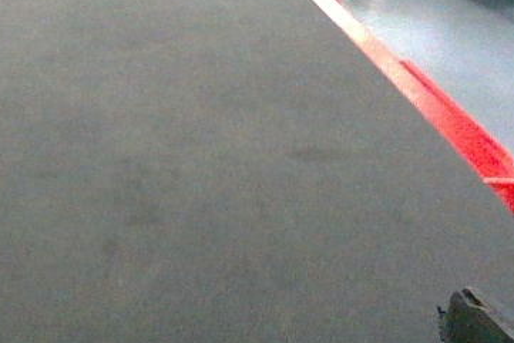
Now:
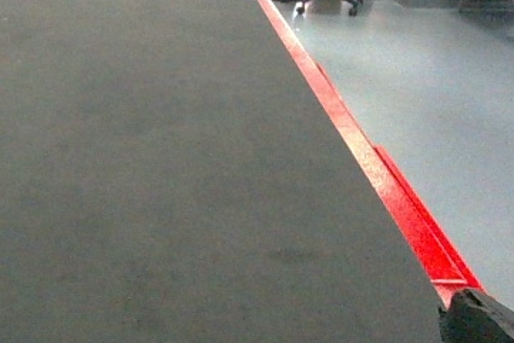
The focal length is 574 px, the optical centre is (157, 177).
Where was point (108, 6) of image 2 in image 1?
out of view
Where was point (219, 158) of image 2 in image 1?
[226, 71]
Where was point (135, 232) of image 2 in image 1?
[130, 134]
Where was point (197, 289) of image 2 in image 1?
[203, 186]
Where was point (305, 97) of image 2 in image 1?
[319, 21]
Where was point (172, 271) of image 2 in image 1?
[174, 169]
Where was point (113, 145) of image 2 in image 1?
[105, 59]
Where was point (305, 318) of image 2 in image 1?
[335, 214]
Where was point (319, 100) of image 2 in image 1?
[335, 24]
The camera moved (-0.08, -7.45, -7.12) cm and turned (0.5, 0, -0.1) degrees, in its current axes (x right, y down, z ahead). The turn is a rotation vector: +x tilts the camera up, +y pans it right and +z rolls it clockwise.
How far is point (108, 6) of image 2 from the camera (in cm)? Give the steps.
Same point in image 1: out of view, so can't triangulate
Depth by eye ≈ 113.1 cm
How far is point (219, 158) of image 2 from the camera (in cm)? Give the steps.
Same point in image 1: (226, 71)
Lens distortion: small
Without the rotation = (226, 71) rotated by (-0.5, 0, 0.1) degrees = (226, 76)
Parallax in y = 76 − 158 = -82 px
Pixels from centre = 76 − 177 = -101 px
Depth = (focal length × move down − pixels from centre × move ahead) ÷ parallax = (574 × (-7.45) − (-101) × (-7.12)) ÷ (-82) = (-4276.3 − 719.12) ÷ (-82) = -4995.42 ÷ (-82) = 60.9 cm
